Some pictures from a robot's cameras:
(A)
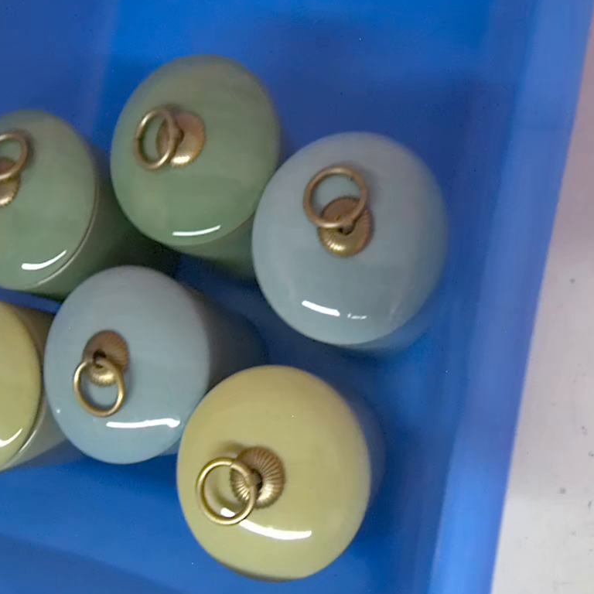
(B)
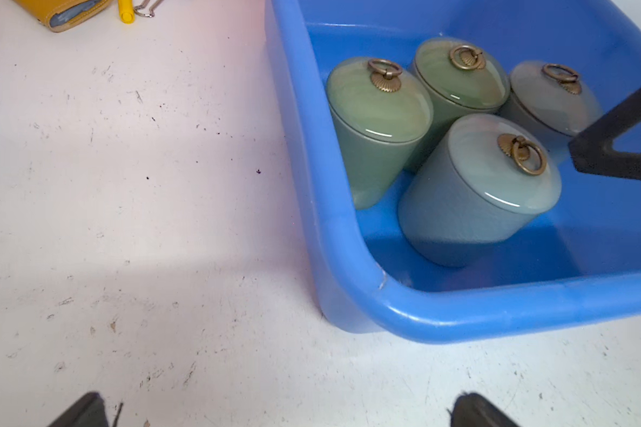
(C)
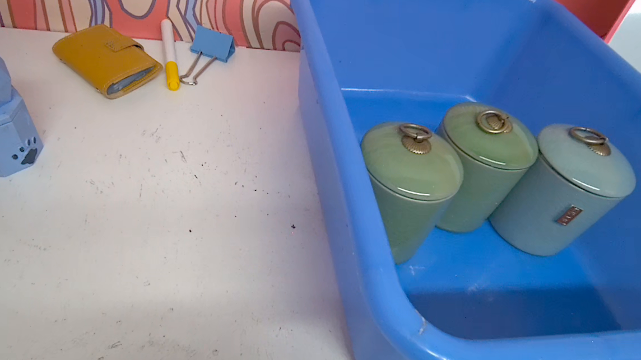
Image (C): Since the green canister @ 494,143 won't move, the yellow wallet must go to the right in the image to meet it.
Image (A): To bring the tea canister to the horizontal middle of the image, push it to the right.
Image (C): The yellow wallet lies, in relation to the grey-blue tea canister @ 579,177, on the left side of it in the image.
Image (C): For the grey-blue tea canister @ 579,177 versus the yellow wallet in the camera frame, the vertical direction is down.
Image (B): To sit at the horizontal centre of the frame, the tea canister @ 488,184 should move left.
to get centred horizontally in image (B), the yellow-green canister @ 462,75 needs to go left.
